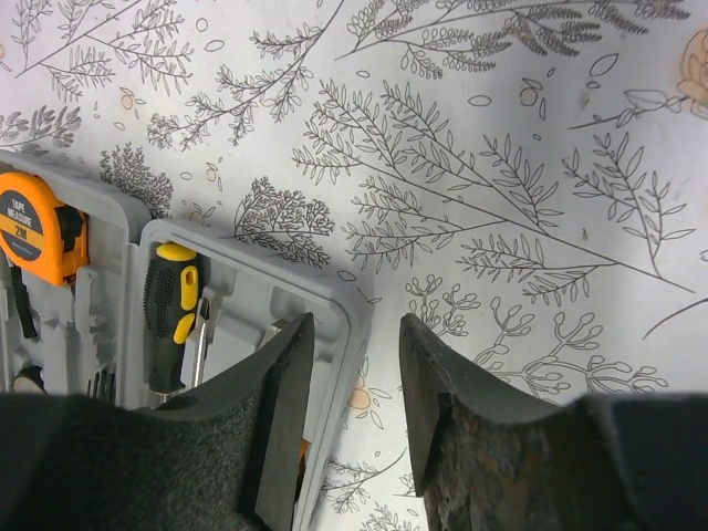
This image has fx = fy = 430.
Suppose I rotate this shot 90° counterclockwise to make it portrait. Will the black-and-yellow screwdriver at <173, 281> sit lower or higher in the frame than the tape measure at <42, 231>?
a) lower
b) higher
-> b) higher
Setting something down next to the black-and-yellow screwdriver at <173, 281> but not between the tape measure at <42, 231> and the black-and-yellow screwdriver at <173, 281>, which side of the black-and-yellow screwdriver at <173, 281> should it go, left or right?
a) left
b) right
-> b) right
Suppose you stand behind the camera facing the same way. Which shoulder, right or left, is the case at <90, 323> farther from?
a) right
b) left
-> a) right
